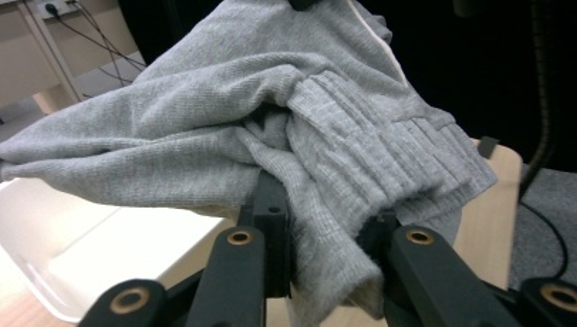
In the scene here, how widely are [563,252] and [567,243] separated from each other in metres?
0.052

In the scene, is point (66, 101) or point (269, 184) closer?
point (269, 184)

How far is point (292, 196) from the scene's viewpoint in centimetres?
9.1

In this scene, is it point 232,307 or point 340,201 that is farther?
point 340,201

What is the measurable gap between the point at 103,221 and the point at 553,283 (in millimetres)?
395

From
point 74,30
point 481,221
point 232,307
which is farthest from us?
point 74,30

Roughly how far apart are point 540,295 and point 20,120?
243.7 centimetres

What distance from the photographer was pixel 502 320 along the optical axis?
5.0 cm

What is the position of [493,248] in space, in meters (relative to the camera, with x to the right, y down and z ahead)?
(0.205, 0.084, 0.306)

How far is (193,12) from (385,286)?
1525 mm

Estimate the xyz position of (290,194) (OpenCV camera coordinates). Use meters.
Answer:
(0.001, 0.009, 0.091)

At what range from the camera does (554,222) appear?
1.160 meters

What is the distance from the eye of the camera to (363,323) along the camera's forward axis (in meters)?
0.259

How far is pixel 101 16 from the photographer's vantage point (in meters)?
1.447

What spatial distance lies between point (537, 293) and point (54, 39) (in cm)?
179.5

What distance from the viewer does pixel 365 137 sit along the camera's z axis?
9.1 cm

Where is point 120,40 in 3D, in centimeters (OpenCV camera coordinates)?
(-85.9, -62.8, 155.1)

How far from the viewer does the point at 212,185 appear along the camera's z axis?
10.6 centimetres

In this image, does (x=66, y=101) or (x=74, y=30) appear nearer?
(x=74, y=30)

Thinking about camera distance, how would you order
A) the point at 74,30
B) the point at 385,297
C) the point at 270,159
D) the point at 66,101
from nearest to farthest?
the point at 385,297 → the point at 270,159 → the point at 74,30 → the point at 66,101

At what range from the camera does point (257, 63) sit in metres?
0.108

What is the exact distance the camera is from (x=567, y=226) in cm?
114.3

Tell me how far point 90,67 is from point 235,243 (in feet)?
5.964
